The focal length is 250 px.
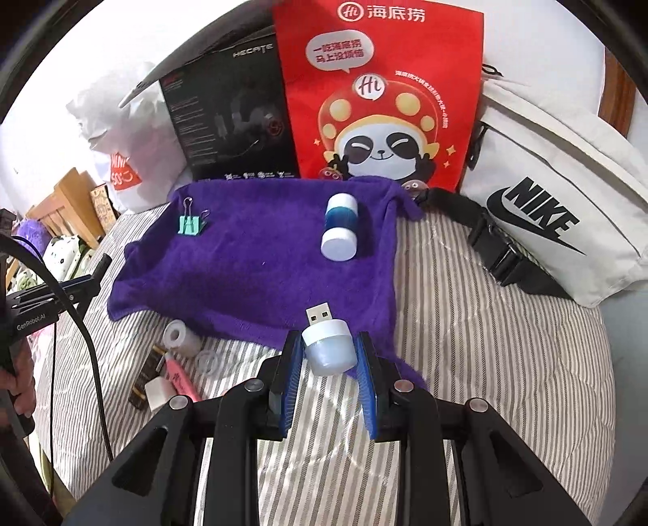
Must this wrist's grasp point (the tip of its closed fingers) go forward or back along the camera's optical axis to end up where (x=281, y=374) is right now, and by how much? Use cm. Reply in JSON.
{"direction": "back", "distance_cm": 4.9}

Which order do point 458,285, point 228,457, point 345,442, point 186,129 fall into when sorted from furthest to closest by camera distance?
point 186,129 → point 458,285 → point 345,442 → point 228,457

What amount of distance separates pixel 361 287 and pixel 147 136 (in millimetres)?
406

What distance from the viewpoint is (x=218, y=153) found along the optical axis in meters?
0.341

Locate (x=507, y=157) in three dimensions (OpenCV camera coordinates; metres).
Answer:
(0.208, -0.137, 0.210)

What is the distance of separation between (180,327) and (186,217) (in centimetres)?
18.6

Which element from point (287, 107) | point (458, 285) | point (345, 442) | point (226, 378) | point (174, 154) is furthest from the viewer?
point (174, 154)

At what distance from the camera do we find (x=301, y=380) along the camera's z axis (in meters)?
0.199

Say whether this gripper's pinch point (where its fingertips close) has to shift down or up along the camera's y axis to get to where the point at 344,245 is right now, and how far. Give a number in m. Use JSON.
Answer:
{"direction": "up", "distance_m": 0.066}

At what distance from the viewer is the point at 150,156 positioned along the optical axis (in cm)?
30.1

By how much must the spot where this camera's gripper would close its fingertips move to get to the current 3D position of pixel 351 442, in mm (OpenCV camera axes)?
(16, 95, 35)

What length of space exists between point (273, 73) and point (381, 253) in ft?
0.853

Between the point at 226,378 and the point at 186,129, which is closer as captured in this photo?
the point at 226,378

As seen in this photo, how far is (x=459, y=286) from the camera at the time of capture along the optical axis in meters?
0.240

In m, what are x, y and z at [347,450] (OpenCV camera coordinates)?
(0.015, 0.137, 0.160)

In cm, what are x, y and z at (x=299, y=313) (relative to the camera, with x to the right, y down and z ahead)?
(-2.8, 3.6, 23.2)

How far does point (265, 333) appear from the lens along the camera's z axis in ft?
0.620

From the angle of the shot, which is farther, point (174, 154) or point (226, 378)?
point (174, 154)

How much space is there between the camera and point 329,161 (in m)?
0.306

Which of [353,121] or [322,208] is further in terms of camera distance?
[322,208]

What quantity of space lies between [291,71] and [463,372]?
366 millimetres

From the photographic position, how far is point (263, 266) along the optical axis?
27.1 cm

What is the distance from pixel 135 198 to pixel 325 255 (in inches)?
15.48

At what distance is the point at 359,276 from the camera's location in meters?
0.251

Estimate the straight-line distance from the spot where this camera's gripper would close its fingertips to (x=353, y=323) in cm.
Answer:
9.4

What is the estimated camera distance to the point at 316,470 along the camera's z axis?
0.496ft

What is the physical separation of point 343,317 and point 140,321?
0.254m
